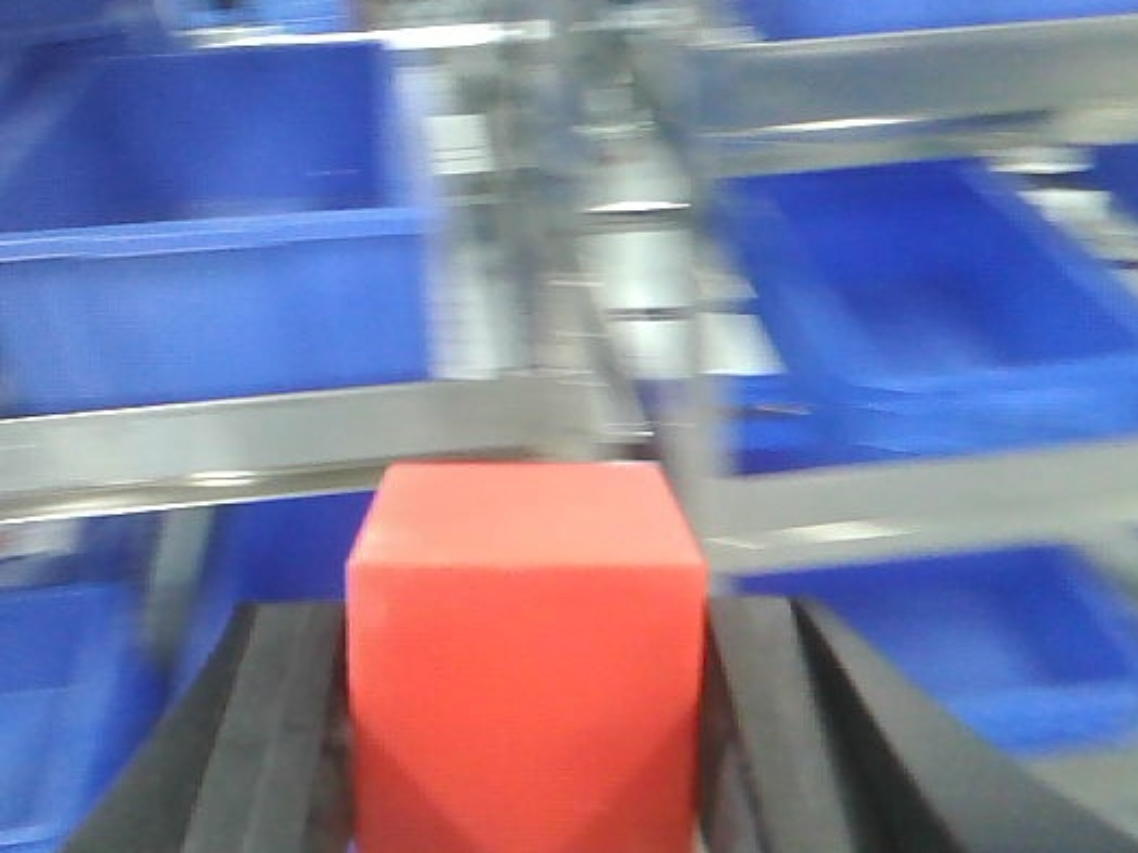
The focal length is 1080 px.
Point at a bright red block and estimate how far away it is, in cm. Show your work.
Pixel: (526, 669)
Edge pixels: (348, 670), (702, 670)
Apparent span = 702 - 348 = 354 px
True span ≈ 3.4 cm
Depth = focal length × true span / apparent span = 1080 × 3.4 / 354 = 10.4 cm
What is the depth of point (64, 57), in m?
1.144
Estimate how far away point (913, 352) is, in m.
1.261
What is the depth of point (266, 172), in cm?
120.7
